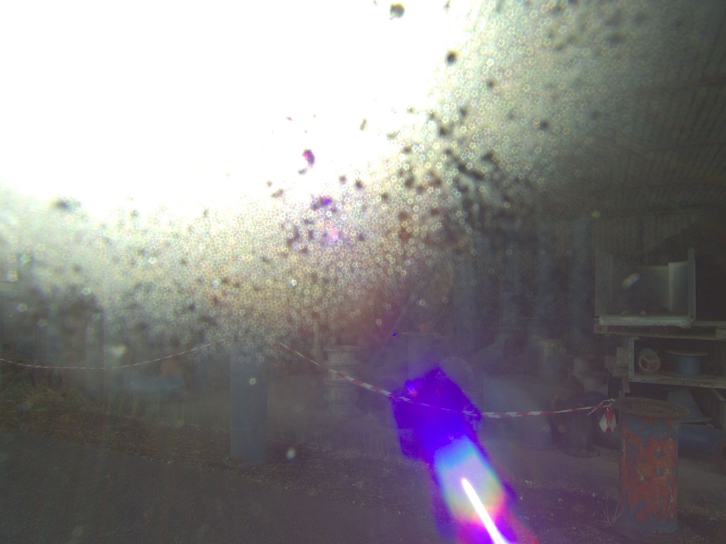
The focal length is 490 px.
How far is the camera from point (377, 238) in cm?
2029

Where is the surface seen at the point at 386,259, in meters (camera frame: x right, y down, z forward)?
(0.99, -0.52, 20.08)

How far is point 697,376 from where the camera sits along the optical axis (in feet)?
14.9

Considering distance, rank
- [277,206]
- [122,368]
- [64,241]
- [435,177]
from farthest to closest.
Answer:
[277,206] → [435,177] → [64,241] → [122,368]

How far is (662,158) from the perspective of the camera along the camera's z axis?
1191 cm

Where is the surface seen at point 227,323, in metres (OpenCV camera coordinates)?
(-2.19, 0.81, 7.91)

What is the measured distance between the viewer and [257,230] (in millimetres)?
22928

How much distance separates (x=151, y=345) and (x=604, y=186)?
500 inches

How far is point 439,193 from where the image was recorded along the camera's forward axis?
15742 mm

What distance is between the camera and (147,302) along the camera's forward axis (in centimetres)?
688

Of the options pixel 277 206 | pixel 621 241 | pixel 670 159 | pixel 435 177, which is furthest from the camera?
pixel 277 206

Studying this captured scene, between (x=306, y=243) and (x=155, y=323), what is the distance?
15.0 metres

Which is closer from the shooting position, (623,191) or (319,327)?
(319,327)

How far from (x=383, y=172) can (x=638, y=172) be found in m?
6.79

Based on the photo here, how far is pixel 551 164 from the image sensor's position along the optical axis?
1275 centimetres

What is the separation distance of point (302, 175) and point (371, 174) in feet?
6.97

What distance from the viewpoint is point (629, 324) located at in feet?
14.8

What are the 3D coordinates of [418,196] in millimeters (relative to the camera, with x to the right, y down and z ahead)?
(1838, -2401, 16177)

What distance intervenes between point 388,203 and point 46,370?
39.4 ft

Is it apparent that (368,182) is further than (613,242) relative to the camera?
No

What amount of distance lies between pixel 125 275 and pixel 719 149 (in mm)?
12560

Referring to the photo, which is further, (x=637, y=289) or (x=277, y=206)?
(x=277, y=206)

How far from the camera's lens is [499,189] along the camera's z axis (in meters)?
15.1
